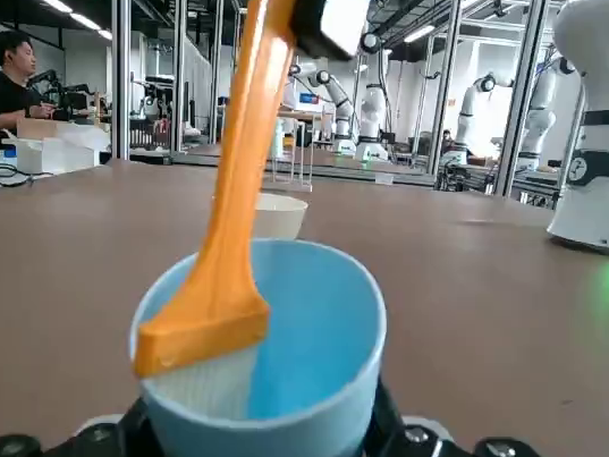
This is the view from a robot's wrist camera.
Guess how far the blue cup at <272, 386> is from the lens. Reply in plain English. The distance from the camera to the blue cup at <272, 386> is 15.6 centimeters.
Range to pixel <95, 394>? Reply in plain English. The distance from the camera to pixel <95, 394> comes out to 20.8 centimeters.
If I'm looking through this camera, how far away is the brush at <228, 231>? Reply in plain English. The brush at <228, 231> has a depth from the camera of 10.0 centimeters.
How far is pixel <19, 171> from me, looking through this camera? Reply in plain English. Along the camera's viewing axis, pixel <19, 171> is 93.2 centimeters out.
In three-dimensional space, how far apart are the brush at <228, 231> and the blue cup at <272, 386>? Reply in plain English. The distance separating the brush at <228, 231> and the blue cup at <272, 386> is roughly 7.9 centimeters.
Pixel <118, 95> vs pixel <508, 416>, which is nearer the lens? Reply in plain English. Between pixel <118, 95> and pixel <508, 416>, the one closer to the camera is pixel <508, 416>.
